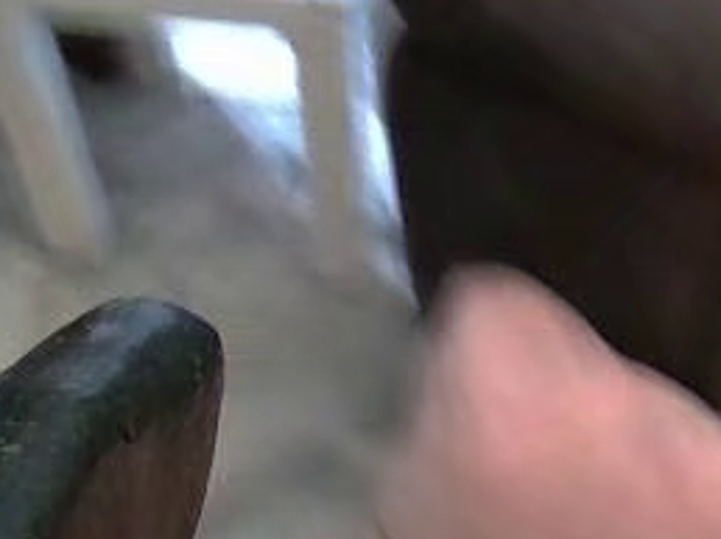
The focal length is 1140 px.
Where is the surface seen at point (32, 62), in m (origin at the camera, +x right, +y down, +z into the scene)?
(-0.275, -0.175, 1.000)

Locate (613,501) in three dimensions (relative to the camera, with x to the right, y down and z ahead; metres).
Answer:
(0.140, 0.129, 0.614)

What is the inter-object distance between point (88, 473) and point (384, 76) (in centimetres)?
59.5

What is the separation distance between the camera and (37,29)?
3.222 ft

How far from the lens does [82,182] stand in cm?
111.2

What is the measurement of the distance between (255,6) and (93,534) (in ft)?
2.807

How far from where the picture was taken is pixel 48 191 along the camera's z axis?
1105mm

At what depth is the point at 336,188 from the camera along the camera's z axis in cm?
102.1

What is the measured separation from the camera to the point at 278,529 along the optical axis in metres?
0.934

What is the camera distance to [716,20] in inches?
20.35

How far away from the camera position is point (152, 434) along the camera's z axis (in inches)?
3.32

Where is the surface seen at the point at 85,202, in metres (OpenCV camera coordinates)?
(-0.261, -0.064, 1.127)

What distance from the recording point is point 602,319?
67.0 centimetres

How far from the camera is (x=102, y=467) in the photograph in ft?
0.243

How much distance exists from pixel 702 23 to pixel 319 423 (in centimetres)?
58.1
